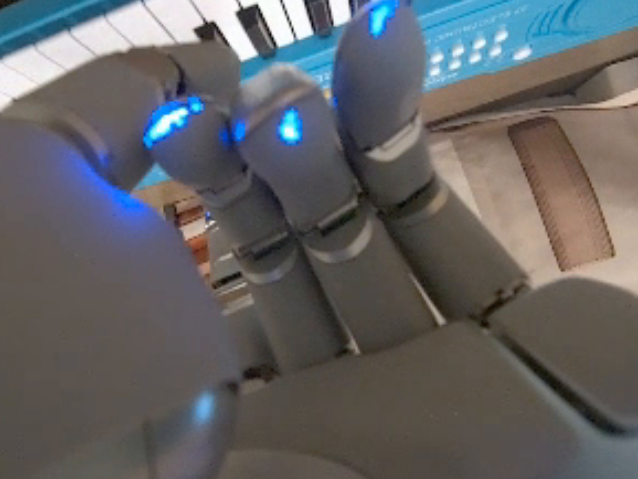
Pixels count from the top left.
- farther from camera (the spot at [118, 5] vs the spot at [500, 84]): The spot at [500, 84]
- the spot at [208, 20] depth (from camera): 8.1 in
- depth difference (the spot at [586, 193] farther than the spot at [25, 38]): 14.5 in
- estimated depth of the spot at [266, 51]: 9.4 in
- lens-to-spot at [431, 29] distance: 9.6 in
